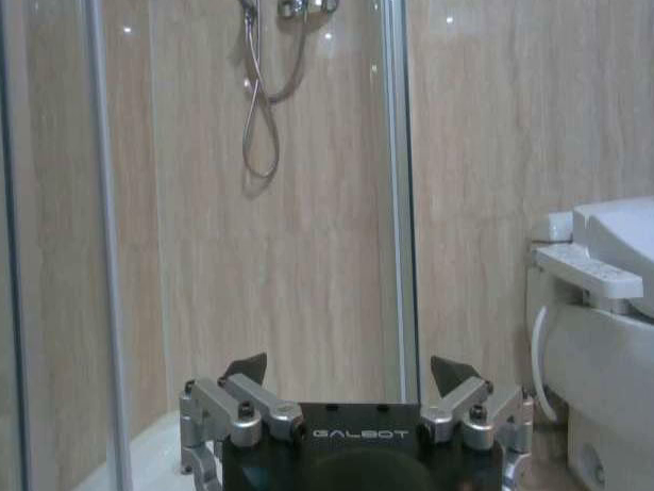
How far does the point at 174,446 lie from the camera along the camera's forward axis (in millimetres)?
1112

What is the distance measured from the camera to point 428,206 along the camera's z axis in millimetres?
1162

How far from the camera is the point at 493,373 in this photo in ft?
3.71

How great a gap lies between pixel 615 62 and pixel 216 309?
144.6 centimetres

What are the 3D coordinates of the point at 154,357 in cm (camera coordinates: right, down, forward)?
(-59.4, 28.9, 121.1)

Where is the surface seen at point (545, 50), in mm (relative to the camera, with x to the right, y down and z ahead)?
(709, -474, 1122)

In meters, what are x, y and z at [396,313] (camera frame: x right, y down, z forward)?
(0.154, 0.112, 0.768)

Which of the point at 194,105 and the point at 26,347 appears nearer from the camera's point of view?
the point at 26,347

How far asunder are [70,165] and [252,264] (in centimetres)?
54.8

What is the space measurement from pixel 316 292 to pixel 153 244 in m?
0.58

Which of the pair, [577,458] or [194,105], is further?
[194,105]

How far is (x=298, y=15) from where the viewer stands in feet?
3.94

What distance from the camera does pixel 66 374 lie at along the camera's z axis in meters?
0.88

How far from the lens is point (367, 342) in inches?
45.90

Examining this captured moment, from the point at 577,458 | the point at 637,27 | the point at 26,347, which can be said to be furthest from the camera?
the point at 637,27

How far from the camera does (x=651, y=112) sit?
108.4cm

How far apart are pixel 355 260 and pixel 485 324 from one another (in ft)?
1.49

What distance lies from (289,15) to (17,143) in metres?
0.94

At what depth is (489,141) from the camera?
3.734 feet

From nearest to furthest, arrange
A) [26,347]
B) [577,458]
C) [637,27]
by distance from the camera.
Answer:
1. [26,347]
2. [577,458]
3. [637,27]

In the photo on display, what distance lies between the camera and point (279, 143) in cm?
121.1

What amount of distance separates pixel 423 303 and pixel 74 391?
1.01 m
